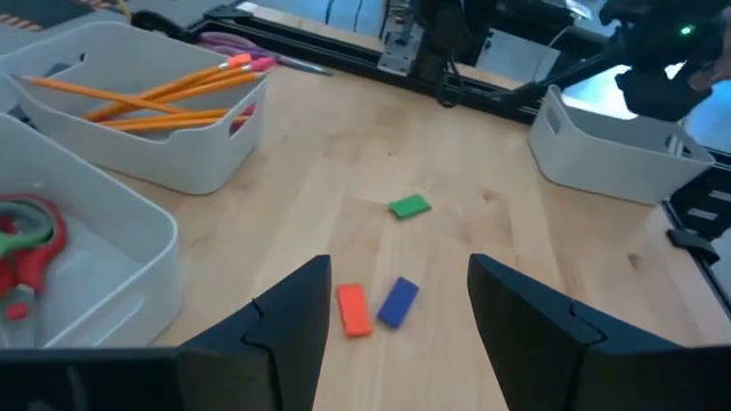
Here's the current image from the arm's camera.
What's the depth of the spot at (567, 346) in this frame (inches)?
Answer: ~2.5 in
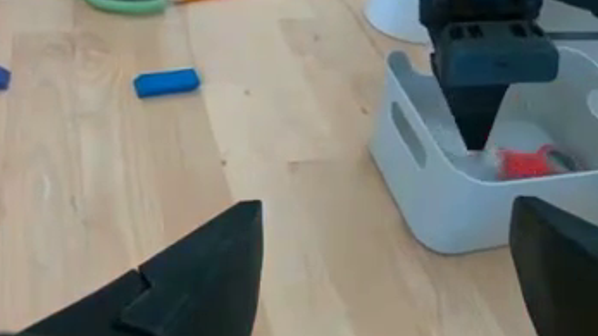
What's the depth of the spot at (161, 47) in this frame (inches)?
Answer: ~19.4 in
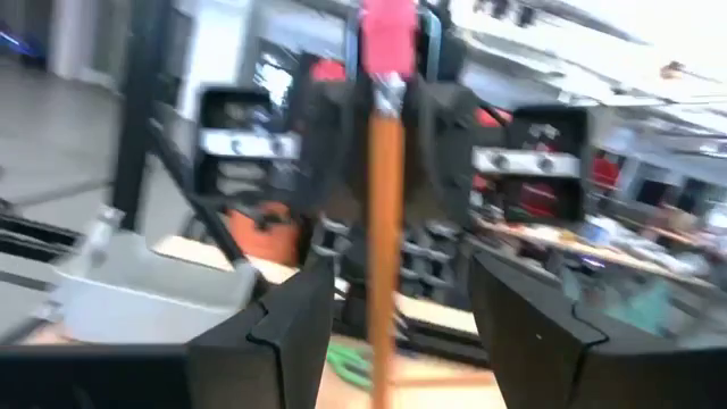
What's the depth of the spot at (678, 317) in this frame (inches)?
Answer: ~115.0 in
